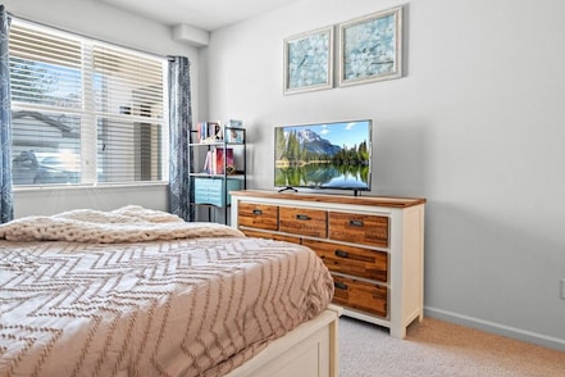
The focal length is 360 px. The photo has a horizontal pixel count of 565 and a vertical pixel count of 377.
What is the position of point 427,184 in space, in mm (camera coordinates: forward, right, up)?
(2748, 1079, 44)

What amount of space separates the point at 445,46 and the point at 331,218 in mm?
1508

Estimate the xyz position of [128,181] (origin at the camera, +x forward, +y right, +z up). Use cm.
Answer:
(367, -160, 8)

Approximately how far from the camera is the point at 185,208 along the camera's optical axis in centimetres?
401

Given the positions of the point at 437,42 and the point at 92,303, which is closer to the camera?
the point at 92,303

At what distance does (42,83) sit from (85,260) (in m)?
2.42

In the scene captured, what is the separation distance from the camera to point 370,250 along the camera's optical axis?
250 cm

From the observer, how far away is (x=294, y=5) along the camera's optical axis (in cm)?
338

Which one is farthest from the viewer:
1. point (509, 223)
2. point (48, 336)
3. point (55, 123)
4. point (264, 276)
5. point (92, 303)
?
point (55, 123)

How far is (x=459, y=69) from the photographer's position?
2.56 m

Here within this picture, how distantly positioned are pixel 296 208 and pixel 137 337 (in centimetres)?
195

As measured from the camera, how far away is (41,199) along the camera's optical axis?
9.86 ft

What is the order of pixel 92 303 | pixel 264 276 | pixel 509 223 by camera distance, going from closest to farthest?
pixel 92 303, pixel 264 276, pixel 509 223

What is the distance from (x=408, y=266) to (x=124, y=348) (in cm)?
197

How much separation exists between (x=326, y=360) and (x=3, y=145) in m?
2.75

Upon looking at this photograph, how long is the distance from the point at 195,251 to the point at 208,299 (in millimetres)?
384

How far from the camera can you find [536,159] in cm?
234

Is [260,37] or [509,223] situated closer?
[509,223]

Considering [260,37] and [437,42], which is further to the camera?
[260,37]

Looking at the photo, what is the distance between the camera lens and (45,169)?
307 centimetres

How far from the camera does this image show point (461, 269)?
2647 millimetres

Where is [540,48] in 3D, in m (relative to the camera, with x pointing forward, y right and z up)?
(2.27, 1.62, 0.89)

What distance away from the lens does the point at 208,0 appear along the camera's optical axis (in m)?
3.29
